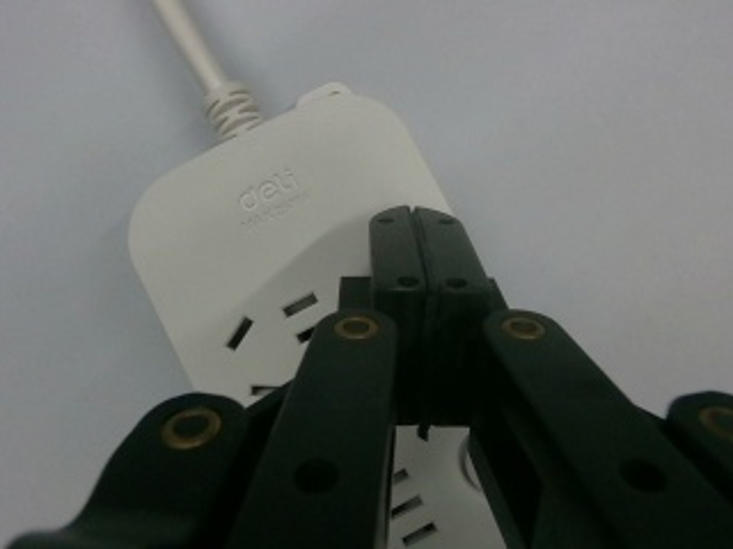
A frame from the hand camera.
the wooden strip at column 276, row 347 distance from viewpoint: Not in the image
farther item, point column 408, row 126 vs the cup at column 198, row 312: Not in the image
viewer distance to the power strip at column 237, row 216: 11.5 cm
